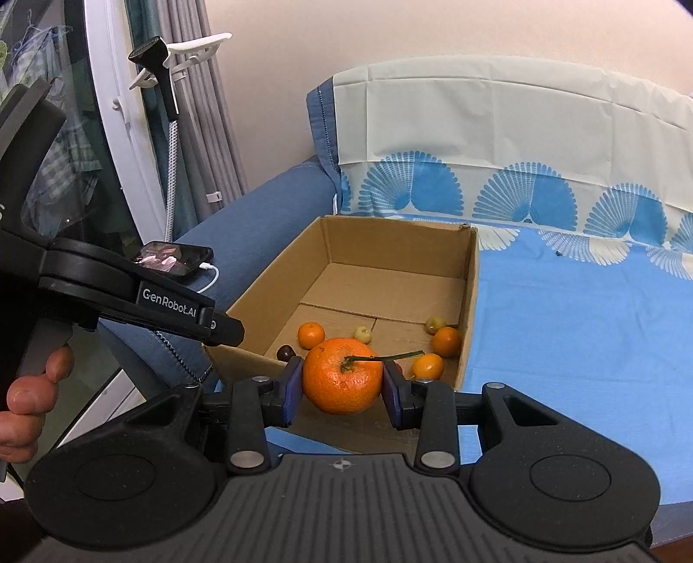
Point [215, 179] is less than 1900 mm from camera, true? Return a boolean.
true

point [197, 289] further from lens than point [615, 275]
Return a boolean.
false

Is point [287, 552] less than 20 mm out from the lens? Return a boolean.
false

